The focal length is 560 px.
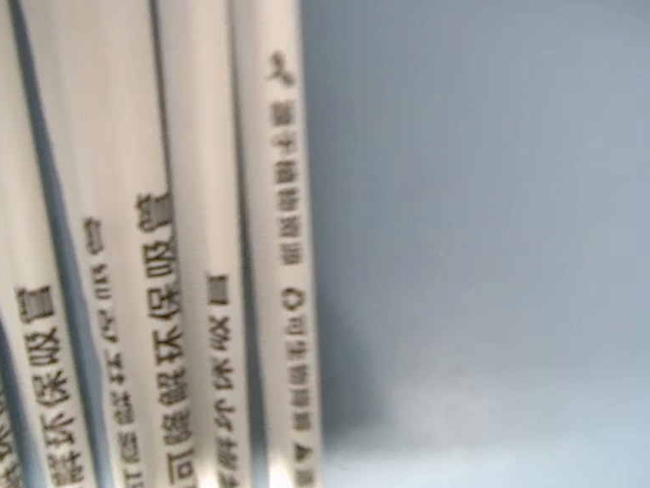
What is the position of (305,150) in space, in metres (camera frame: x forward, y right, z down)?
(0.099, -0.003, -0.015)

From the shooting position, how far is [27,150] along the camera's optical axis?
9.0cm

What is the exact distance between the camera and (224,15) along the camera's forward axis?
0.288 feet

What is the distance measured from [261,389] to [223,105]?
0.156 ft

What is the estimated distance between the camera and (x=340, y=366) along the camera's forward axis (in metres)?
0.108

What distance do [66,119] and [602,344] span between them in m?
0.107

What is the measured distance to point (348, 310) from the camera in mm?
106

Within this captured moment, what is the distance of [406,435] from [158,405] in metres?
0.048

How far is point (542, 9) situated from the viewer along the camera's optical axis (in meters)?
0.097

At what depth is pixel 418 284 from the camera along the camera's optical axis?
107 millimetres

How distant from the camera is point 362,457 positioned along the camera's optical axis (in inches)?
4.47

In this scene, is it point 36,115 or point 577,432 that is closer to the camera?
point 36,115

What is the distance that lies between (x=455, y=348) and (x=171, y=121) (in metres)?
0.066

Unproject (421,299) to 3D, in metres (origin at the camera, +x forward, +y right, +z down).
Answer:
(0.107, 0.019, 0.010)

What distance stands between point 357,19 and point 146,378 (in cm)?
6.8

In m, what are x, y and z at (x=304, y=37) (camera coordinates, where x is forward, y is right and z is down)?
(0.094, -0.003, -0.032)

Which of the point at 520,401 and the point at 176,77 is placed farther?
the point at 520,401

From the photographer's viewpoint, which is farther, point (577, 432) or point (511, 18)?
point (577, 432)

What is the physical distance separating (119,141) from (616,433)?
0.370ft

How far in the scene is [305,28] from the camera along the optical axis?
0.306 feet

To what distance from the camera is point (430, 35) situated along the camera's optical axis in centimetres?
9.7
